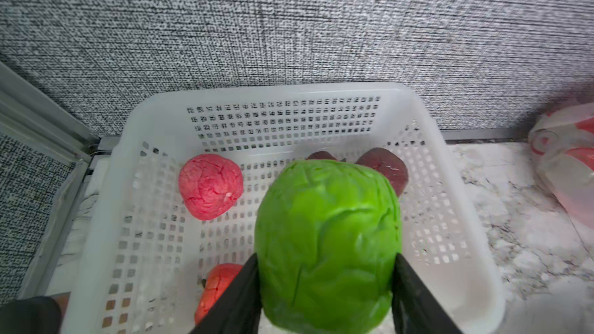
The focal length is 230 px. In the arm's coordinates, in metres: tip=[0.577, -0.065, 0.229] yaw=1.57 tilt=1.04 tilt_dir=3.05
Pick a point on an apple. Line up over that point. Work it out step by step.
Apple: at (327, 245)
Where the gripper would land: (322, 263)
Offset right in the image ≈ -0.002 m
Offset up in the image ≈ 0.002 m
Image right, in the arm's axes = (cos(yaw), sin(yaw)) = (cos(1.57), sin(1.57)) = (0.001, 1.000)
Image up, in the arm's axes = (-sin(yaw), cos(yaw)) = (-1.000, 0.001)
Move = offset right × image right + offset up × image up = -0.002 × (0.001, 1.000) + 0.002 × (-1.000, 0.001) = (-0.002, -0.002) m
Target = tip + move = (0.577, -0.065) + (-0.002, -0.002) = (0.575, -0.067) m
Length of the move = √((-0.002)² + (-0.002)²) = 0.003 m
Lined up to begin with (within 0.02 m)? 0.003 < 0.02, so yes
